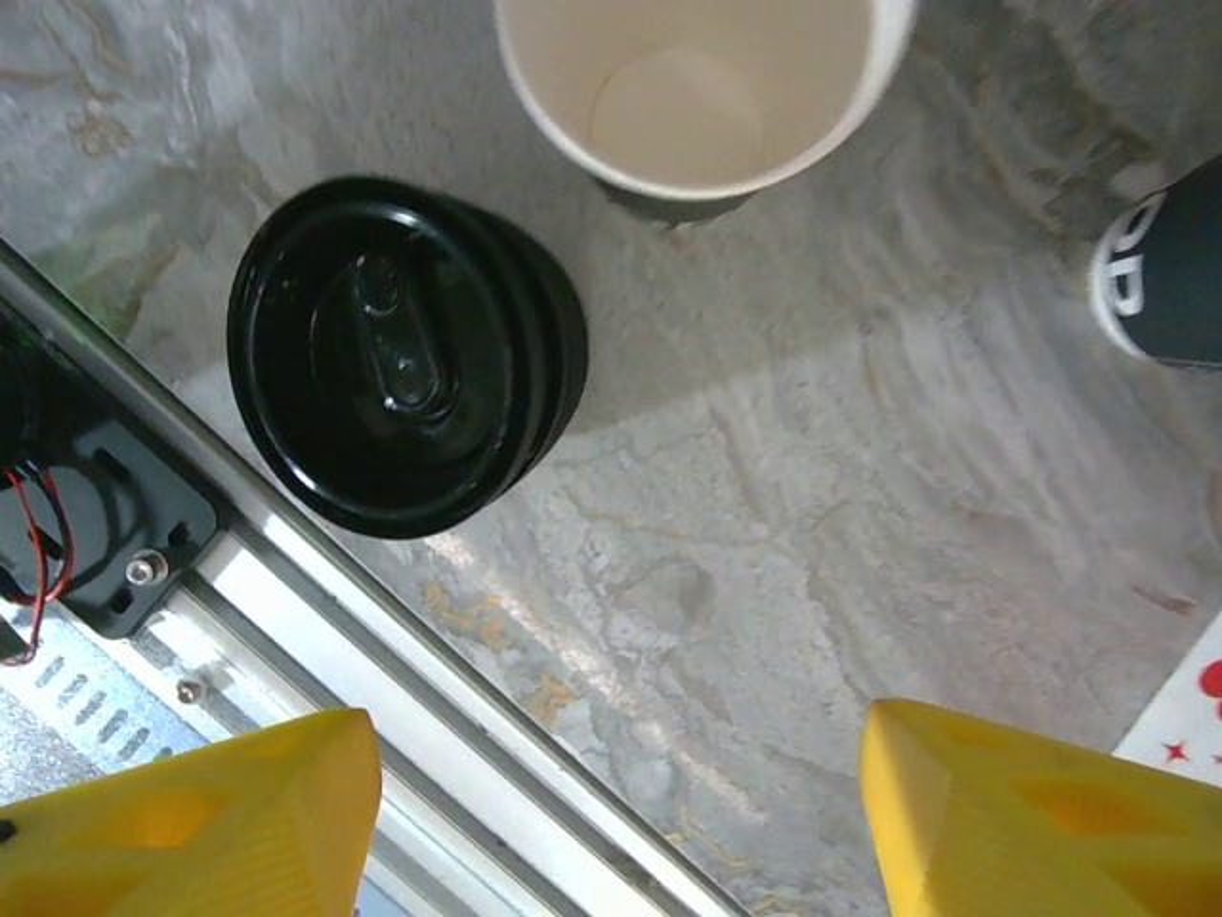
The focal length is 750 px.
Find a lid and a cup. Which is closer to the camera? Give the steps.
Lid: pixel (403, 354), depth ≈ 20.3 cm
Cup: pixel (697, 86), depth ≈ 25.9 cm
Depths: 20.3 < 25.9
Closer to the camera: lid
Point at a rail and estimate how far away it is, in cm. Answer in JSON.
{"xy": [424, 671], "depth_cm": 28.6}
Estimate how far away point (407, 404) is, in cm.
20.8
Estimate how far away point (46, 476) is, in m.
0.270
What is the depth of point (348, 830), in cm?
8.4
